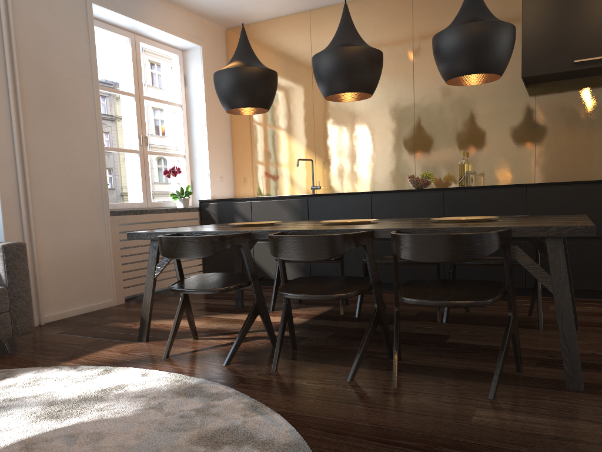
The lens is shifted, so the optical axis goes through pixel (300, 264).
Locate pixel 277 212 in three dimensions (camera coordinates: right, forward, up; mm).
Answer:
(-231, 5043, 513)

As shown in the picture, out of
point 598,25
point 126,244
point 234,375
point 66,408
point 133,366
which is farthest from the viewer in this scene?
point 126,244

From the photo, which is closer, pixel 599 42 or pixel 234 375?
pixel 234 375

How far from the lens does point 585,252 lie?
3.89 meters

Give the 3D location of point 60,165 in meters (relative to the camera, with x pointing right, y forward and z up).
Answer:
(-1.85, 3.98, 0.76)

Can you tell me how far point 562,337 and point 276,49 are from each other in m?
4.53

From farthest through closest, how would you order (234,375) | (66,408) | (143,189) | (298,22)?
(298,22) → (143,189) → (234,375) → (66,408)

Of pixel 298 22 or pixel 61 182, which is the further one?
pixel 298 22

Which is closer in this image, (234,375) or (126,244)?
(234,375)

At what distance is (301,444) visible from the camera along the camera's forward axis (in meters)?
1.75

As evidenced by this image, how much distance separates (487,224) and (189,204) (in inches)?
155

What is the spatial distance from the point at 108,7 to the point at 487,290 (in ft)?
12.9

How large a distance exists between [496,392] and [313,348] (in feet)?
3.55

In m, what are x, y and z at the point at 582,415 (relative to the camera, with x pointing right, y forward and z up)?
(1.03, 1.90, -0.55)

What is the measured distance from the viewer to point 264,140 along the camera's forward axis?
581 centimetres

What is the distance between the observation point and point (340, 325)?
342 centimetres

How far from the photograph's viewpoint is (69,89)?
159 inches

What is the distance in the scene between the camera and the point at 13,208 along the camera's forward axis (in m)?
3.66

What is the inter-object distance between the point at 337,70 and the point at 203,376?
1.77 m

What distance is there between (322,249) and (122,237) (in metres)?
2.79

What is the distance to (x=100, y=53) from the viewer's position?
2073 cm

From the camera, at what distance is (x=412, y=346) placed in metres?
2.88

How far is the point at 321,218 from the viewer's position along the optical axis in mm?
4835
